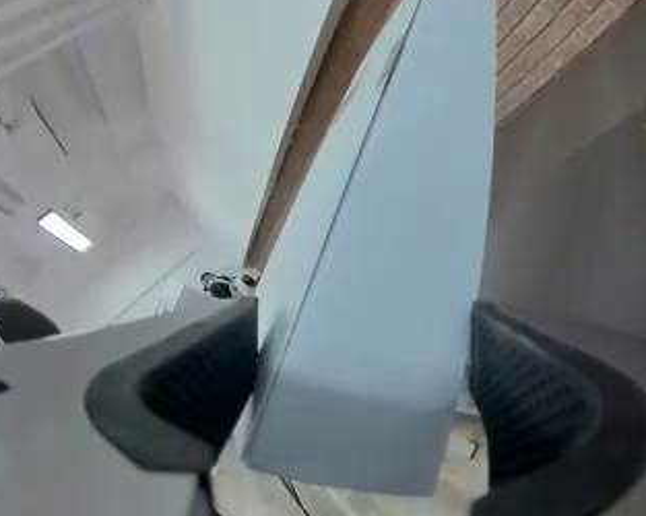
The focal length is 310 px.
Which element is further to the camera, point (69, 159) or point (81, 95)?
point (69, 159)

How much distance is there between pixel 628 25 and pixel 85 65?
10.993 feet

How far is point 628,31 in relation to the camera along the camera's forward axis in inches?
14.49

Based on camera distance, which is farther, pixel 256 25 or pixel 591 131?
pixel 256 25

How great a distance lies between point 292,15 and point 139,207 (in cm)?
484.7

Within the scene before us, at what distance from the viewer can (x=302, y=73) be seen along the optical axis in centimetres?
110.8

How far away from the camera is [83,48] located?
1.809 metres

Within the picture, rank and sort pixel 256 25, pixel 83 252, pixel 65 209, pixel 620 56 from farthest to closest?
1. pixel 83 252
2. pixel 65 209
3. pixel 256 25
4. pixel 620 56

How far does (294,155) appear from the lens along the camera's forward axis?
187.9 centimetres

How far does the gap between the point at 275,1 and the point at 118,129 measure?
295.7 cm

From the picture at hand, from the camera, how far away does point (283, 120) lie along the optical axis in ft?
4.723

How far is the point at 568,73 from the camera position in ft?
1.885

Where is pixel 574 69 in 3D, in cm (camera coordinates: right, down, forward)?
(66.4, -44.3, 55.1)

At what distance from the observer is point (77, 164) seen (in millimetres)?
2918

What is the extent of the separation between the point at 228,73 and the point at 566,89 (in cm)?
159.2

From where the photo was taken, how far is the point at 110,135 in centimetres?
294.0

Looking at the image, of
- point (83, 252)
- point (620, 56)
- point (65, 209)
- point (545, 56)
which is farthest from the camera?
point (83, 252)

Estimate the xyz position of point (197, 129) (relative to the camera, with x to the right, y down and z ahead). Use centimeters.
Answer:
(-106.8, -100.3, 233.5)

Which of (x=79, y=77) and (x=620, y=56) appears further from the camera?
(x=79, y=77)

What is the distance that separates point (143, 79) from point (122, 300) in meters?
3.363

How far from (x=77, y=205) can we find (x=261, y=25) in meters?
3.736

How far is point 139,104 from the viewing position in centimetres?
284.8

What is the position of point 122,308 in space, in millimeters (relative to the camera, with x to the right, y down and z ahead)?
(-2994, 908, 4540)
